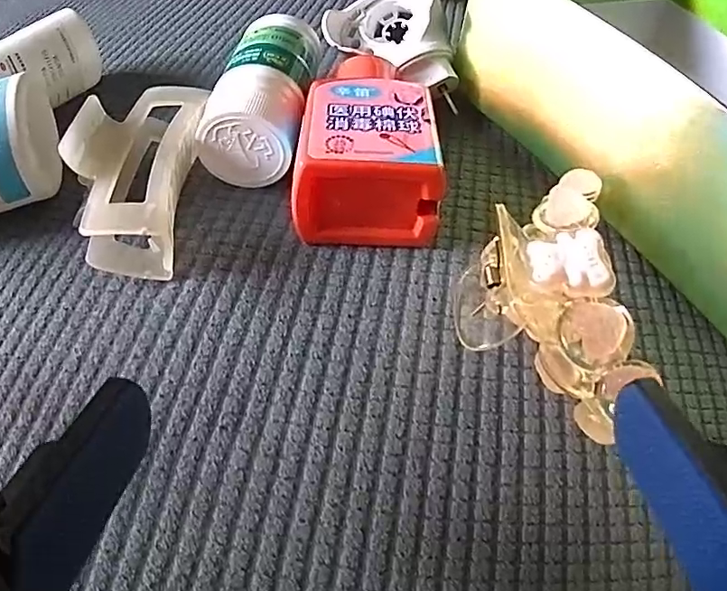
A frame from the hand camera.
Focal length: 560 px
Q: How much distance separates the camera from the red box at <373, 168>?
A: Approximately 16.0 cm.
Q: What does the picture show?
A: A gripper's two fingers reach toward a red container with Chinese text, white bottles, hair clips and a few other items on a grey ribbed fabric.
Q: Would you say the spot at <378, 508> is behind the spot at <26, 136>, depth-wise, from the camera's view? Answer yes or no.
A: no
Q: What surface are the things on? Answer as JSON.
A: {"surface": "dark grey ribbed fabric"}
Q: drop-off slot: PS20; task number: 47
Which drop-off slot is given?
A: Slot PS20
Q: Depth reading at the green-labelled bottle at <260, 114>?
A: The green-labelled bottle at <260, 114> sits about 17.6 cm away.
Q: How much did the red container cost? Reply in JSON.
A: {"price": null, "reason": "can't tell from the photo"}
